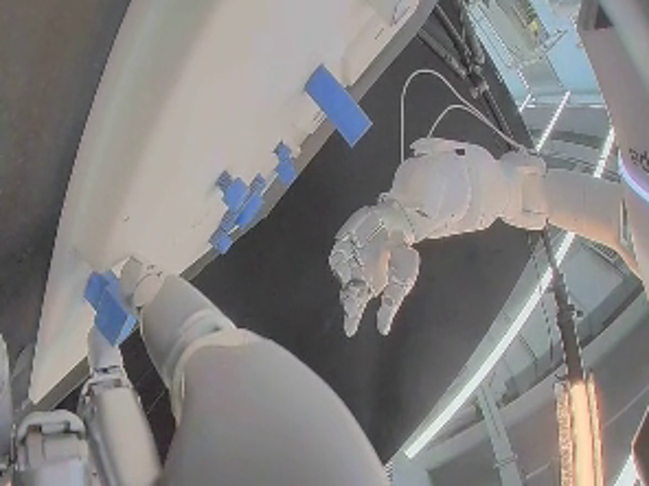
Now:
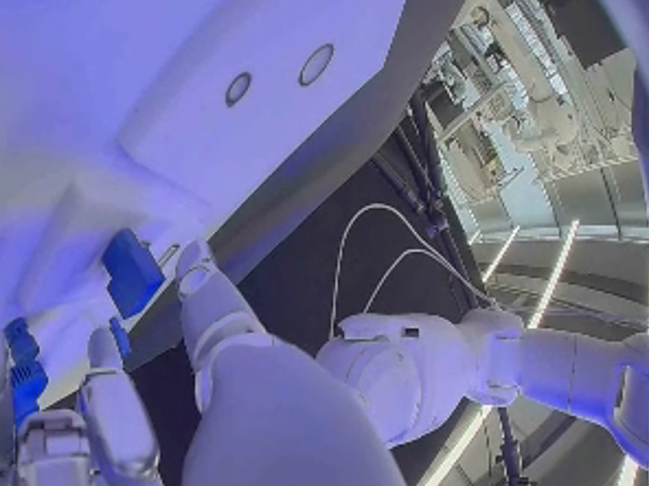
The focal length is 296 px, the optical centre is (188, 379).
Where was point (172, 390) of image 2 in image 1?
[260, 258]
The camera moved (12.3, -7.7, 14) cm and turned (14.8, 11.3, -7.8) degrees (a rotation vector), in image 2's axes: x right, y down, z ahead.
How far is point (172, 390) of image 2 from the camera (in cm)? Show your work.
Match in image 1: (260, 258)
Lens distortion: too large to triangulate
Depth by eye ≈ 90.9 cm
